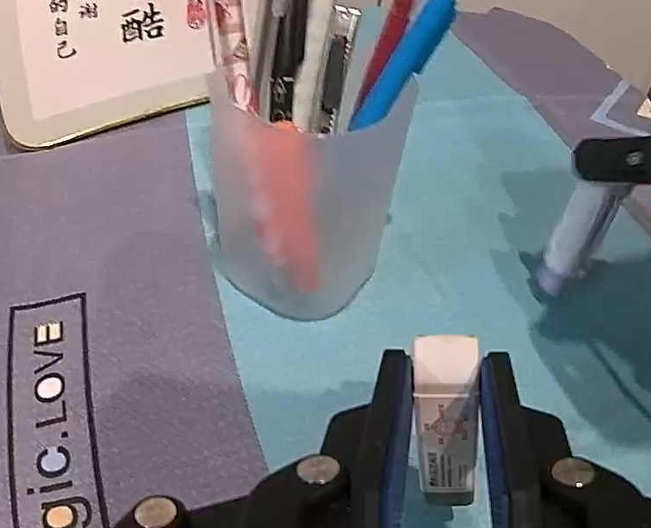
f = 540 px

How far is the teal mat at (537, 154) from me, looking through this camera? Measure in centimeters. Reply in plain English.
About 33.2 cm.

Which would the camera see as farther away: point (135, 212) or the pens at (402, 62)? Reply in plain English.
Point (135, 212), it's more distant.

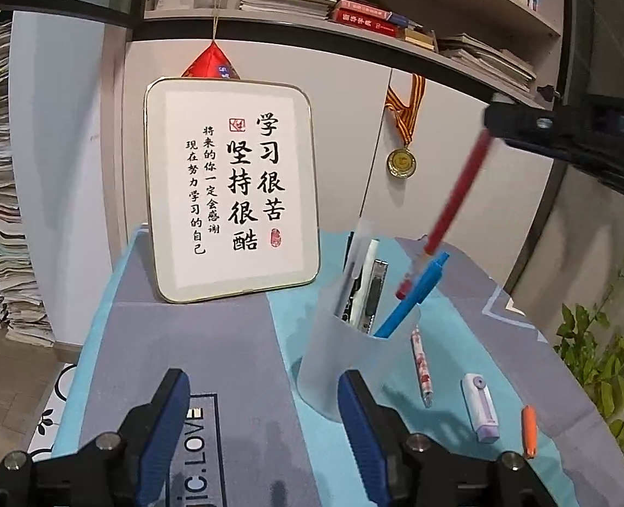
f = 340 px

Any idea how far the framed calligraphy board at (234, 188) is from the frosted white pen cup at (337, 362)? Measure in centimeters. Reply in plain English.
Roughly 21.5 cm.

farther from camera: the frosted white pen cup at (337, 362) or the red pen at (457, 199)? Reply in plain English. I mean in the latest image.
It would be the frosted white pen cup.

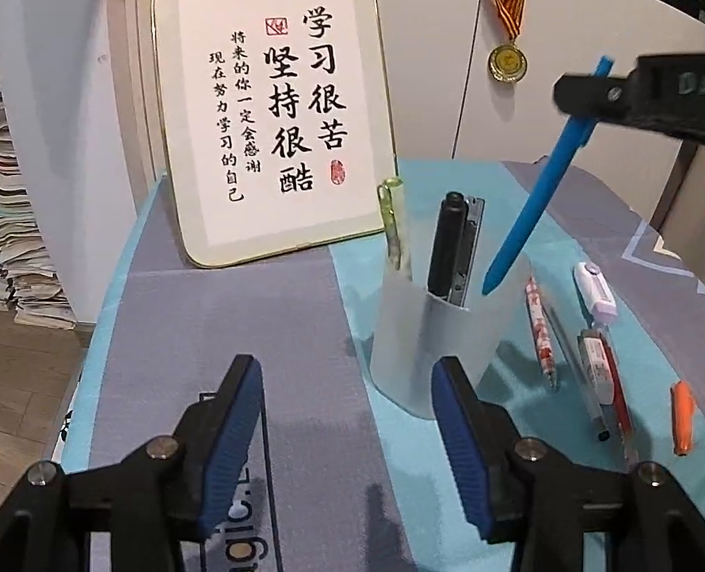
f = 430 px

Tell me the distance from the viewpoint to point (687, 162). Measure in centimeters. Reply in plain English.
It's 72.0 cm away.

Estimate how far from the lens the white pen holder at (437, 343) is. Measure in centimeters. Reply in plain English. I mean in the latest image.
Roughly 20.0 cm from the viewpoint.

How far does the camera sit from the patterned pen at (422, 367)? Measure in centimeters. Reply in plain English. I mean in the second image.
30.3 cm, roughly.

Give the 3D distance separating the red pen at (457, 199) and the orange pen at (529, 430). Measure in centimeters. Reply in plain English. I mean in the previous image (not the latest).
24.8 cm

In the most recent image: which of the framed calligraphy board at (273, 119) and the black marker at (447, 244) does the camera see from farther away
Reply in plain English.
The framed calligraphy board is deeper.

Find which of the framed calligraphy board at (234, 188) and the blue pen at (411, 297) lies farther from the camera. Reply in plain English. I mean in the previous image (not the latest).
The framed calligraphy board.

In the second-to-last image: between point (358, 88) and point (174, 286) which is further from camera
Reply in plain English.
Point (358, 88) is further.

